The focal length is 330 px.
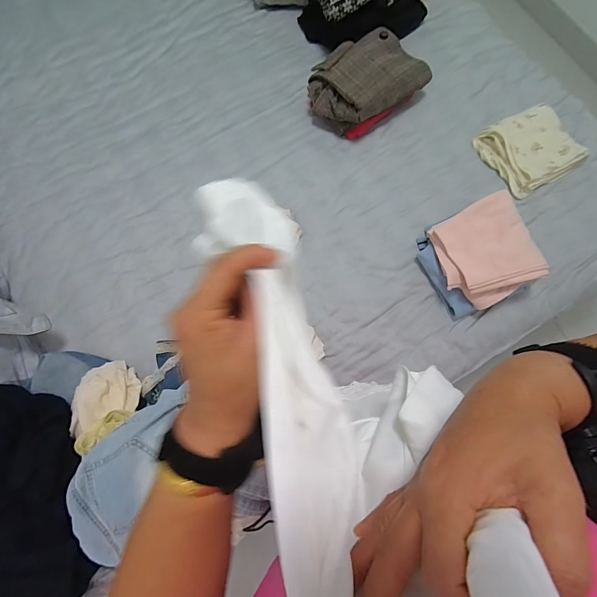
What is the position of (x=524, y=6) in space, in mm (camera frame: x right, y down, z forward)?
(1098, -1419, 1583)

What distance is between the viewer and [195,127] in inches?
35.41

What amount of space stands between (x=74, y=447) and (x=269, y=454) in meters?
0.595

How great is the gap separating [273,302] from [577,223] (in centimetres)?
93.5

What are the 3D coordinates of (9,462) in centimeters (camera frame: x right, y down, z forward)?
(-47.3, 26.9, 53.3)

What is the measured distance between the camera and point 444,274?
73.1 centimetres

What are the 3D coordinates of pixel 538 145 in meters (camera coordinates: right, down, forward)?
(0.621, -0.397, 0.844)

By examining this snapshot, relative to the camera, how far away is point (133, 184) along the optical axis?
0.857 meters

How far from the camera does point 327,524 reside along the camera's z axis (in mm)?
167

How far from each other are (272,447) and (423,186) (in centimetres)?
83.9

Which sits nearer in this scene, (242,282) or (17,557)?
(242,282)

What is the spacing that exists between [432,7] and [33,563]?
5.298 feet

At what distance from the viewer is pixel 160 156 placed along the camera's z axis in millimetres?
872

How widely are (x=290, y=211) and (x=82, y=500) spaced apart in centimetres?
68.0

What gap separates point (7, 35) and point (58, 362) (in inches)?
41.43

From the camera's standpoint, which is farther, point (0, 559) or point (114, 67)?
point (114, 67)

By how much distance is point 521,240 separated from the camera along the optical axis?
2.258ft

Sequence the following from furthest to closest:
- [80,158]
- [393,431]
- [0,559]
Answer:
[80,158] → [0,559] → [393,431]

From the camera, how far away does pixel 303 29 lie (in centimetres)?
98.0

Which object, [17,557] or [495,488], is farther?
[17,557]

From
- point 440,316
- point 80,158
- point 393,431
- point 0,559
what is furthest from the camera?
point 80,158

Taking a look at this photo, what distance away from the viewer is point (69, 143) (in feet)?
2.946

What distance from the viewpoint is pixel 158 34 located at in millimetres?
987
